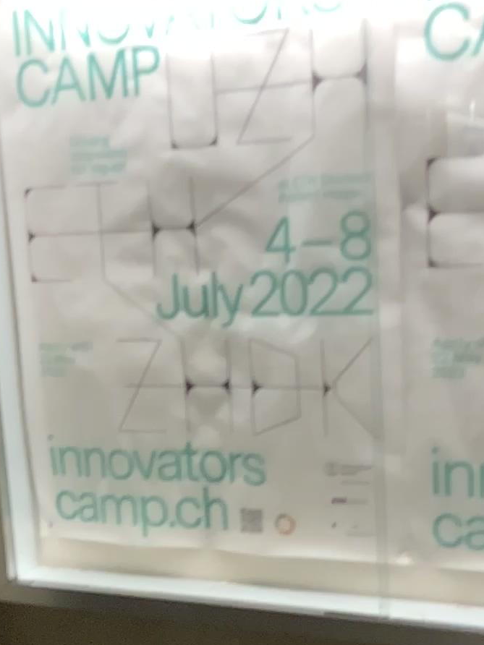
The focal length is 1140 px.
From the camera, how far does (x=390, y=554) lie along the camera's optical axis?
2.31m

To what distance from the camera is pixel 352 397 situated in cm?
231

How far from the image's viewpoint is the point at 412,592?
2.30 m

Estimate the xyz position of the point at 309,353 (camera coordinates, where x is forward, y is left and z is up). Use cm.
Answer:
(234, -14, -7)

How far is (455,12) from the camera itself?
2.15 meters

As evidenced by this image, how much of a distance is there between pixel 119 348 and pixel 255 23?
742 mm

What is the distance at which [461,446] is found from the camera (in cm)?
222

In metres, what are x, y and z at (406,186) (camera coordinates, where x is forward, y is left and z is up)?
(2.22, -0.32, 0.26)

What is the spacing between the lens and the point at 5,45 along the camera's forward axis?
2566mm

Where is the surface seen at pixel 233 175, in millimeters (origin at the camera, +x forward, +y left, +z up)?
(2369, 18, 299)

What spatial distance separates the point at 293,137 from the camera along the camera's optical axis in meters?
2.31

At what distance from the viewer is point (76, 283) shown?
2.56 meters

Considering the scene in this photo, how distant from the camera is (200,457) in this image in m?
2.47
